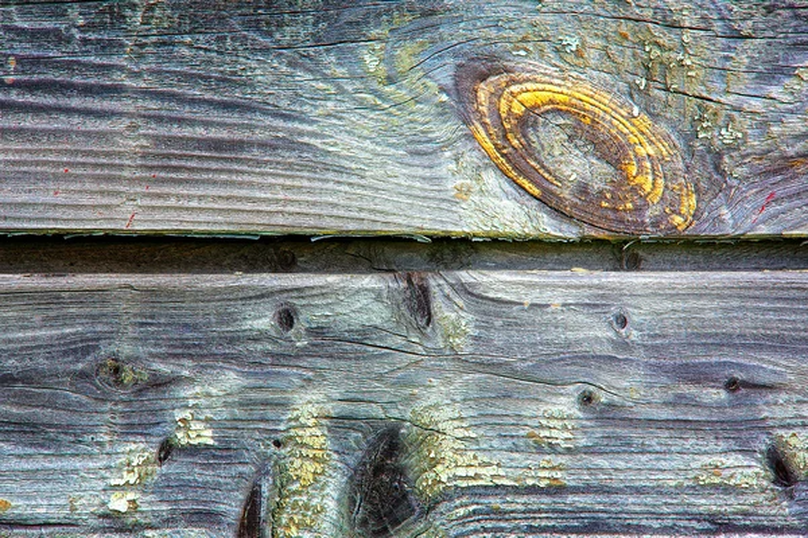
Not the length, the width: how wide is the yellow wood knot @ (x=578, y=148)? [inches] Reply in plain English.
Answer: Maybe 1.6 in.
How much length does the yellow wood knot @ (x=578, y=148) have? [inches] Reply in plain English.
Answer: I'd put the yellow wood knot @ (x=578, y=148) at 3.5 in.
